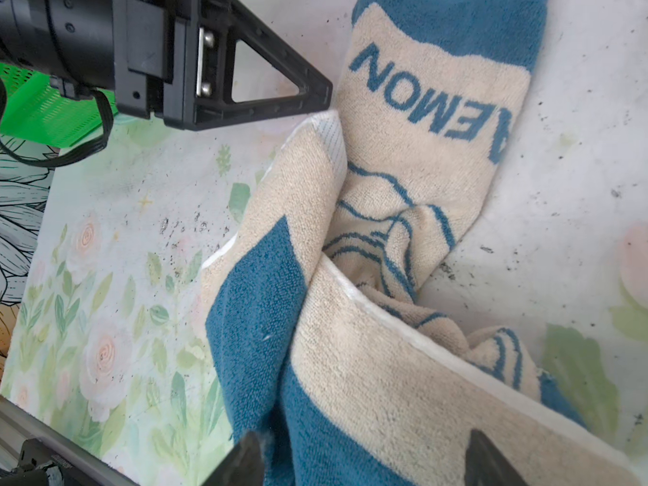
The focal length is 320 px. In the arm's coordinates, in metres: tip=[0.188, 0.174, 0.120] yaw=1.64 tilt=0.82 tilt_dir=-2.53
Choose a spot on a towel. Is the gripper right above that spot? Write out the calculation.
Towel: pixel (360, 384)
Going straight down, the gripper lands at: (410, 417)
Offset right in the image ≈ -0.020 m
Offset up in the image ≈ 0.011 m
Image right, in the arm's axes = (cos(yaw), sin(yaw)) = (cos(1.64), sin(1.64)) = (-0.069, 0.998)
Image up, in the arm's axes = (-sin(yaw), cos(yaw)) = (-0.998, -0.069)
Move = offset right · image right + offset up · image up = -0.020 · (-0.069, 0.998) + 0.011 · (-0.998, -0.069) = (-0.010, -0.021) m
Goal = tip + move = (0.188, 0.174) + (-0.010, -0.021) = (0.178, 0.153) m
Length of the move = √((-0.010)² + (-0.021)²) = 0.023 m
Lined up (within 0.02 m)? 0.023 ≥ 0.02, so no
